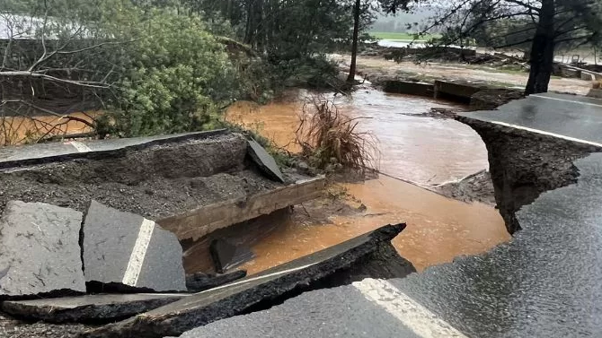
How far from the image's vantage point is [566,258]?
259cm

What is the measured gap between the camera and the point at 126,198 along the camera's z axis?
471cm

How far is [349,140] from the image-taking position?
9.46 metres

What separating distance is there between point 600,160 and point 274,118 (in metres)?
11.1

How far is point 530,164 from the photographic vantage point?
5.52 m

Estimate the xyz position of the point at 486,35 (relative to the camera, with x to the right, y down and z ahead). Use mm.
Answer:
(5961, -4476, 17068)

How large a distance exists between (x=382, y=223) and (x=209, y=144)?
287 centimetres

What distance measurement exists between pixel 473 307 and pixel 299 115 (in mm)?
13827

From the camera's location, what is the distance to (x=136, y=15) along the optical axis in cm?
808

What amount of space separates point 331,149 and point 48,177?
5.84 meters

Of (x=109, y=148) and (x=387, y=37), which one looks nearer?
(x=109, y=148)

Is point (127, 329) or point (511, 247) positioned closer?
point (127, 329)

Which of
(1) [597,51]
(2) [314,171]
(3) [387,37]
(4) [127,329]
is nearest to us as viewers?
(4) [127,329]

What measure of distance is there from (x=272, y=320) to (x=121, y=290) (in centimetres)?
168

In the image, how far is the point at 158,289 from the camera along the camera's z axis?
10.7 ft

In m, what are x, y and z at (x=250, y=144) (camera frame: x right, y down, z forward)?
(-0.69, -0.32, 6.36)

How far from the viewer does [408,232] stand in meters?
7.14

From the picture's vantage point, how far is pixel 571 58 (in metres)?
31.9

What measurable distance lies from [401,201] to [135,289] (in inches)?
234

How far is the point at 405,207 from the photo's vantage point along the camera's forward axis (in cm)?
816

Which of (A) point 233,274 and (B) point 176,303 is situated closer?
(B) point 176,303

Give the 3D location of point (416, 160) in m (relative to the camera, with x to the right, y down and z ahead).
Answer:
(2.34, -0.21, 10.91)

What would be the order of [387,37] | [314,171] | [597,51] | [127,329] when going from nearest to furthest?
[127,329] → [314,171] → [597,51] → [387,37]
